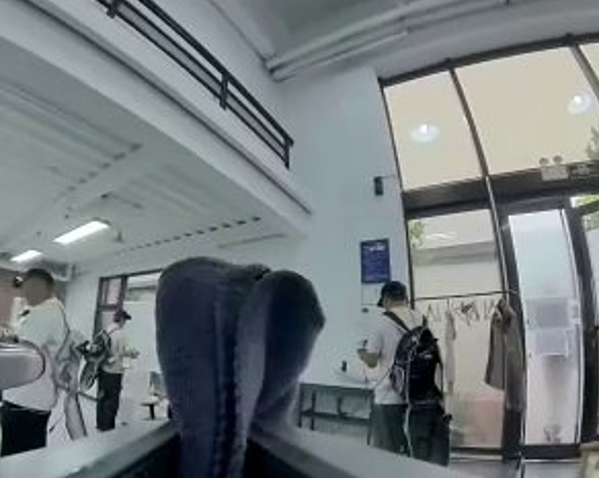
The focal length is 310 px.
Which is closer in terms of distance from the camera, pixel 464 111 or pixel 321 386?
pixel 321 386

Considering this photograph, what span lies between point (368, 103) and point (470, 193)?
1537mm

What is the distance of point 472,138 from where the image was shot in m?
3.27

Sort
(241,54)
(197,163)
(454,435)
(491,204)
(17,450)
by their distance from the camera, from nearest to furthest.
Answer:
(17,450) → (197,163) → (454,435) → (491,204) → (241,54)

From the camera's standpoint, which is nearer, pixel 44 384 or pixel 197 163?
pixel 44 384

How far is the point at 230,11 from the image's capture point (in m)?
3.32

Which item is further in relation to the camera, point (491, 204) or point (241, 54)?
point (241, 54)

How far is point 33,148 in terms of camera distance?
2.04m

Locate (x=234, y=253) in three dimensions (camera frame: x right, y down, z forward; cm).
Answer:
(-79.7, 17.4, 384.4)

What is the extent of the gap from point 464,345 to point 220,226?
3006 mm

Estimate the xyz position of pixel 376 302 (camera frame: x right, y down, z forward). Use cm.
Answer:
(73.8, 58.7, 297.7)

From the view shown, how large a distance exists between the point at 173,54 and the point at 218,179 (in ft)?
3.74

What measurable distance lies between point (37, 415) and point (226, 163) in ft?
6.98

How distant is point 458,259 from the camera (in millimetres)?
3024

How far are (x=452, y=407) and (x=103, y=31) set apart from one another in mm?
3864

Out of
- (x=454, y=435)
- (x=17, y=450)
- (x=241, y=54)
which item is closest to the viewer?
(x=17, y=450)

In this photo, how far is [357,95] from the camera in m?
3.77

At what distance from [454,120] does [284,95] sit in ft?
7.19

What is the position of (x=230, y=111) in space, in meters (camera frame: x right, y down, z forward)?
(-0.599, -1.203, 2.804)

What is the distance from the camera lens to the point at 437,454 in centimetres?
155.1

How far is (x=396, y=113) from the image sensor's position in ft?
12.26

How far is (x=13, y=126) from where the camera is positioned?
5.755 feet

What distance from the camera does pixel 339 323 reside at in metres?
3.05
